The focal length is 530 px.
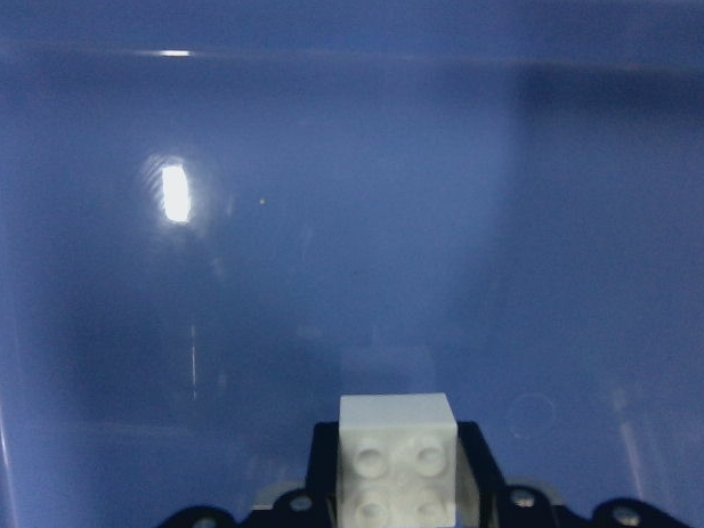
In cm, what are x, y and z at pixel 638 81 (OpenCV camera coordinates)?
(7.9, -5.0, 14.5)

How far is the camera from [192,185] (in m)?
0.151

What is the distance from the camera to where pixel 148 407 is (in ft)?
0.550

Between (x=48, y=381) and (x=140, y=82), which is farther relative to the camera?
(x=48, y=381)

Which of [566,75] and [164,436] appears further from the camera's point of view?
[164,436]

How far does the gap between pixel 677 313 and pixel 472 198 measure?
0.074 meters

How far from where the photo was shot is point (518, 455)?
171 mm

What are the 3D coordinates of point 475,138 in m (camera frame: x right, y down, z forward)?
(0.035, -0.035, 0.148)

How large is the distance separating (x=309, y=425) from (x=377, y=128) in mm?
95

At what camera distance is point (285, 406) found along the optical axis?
0.168m

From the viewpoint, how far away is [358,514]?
13.8 centimetres

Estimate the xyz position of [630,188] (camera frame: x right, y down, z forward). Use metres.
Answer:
(0.080, -0.022, 0.152)

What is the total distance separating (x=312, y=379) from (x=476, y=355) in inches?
2.04

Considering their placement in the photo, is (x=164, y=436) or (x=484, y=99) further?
(x=164, y=436)

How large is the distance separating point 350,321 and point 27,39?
0.384ft

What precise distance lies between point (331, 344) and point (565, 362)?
0.239 ft

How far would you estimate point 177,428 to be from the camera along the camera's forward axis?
0.170m

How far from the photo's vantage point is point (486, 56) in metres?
0.142

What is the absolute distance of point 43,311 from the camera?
0.523 feet

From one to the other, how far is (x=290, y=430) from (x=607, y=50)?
0.144 m

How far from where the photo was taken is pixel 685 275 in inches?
6.25
